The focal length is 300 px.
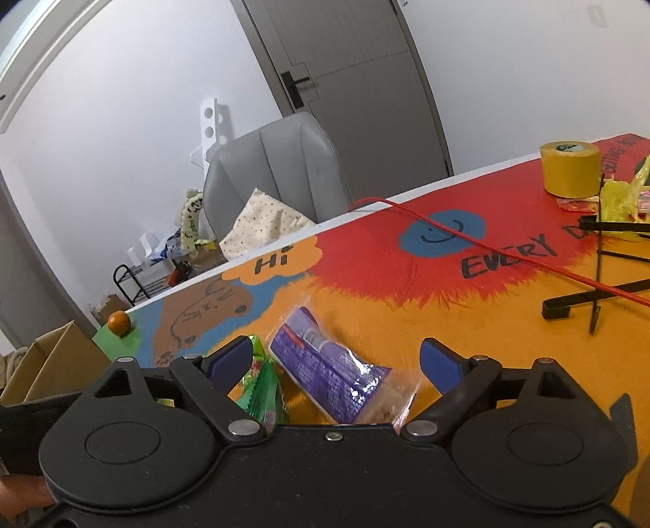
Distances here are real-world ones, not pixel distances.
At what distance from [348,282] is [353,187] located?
1634 mm

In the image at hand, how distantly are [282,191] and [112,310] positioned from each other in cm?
209.3

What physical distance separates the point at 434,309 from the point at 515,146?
1.09 meters

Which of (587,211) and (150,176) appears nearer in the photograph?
(587,211)

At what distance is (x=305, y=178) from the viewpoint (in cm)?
90.3

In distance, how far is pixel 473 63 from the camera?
3.091ft

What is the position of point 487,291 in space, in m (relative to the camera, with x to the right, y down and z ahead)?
(0.121, 0.018, 0.219)

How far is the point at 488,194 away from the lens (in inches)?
13.36

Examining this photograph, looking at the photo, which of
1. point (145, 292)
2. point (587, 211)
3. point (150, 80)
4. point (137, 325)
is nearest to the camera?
point (587, 211)

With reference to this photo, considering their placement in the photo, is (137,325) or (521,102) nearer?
(137,325)

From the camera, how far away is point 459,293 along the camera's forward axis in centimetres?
23.1

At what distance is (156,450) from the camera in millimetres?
43

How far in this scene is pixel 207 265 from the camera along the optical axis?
1.68 meters

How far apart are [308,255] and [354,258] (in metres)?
0.07

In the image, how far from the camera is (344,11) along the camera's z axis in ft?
4.17

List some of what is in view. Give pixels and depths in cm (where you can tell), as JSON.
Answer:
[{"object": "purple packet", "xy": [325, 366], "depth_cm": 18.0}, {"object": "yellow tape roll", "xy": [571, 169], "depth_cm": 24.3}, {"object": "red wire", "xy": [501, 252]}, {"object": "small orange fruit", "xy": [119, 323], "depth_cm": 40.0}, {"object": "green packet", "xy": [262, 386], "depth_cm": 15.6}]

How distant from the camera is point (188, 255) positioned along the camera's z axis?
1.63 m

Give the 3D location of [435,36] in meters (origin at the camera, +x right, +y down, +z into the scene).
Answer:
(0.494, -1.130, 1.099)
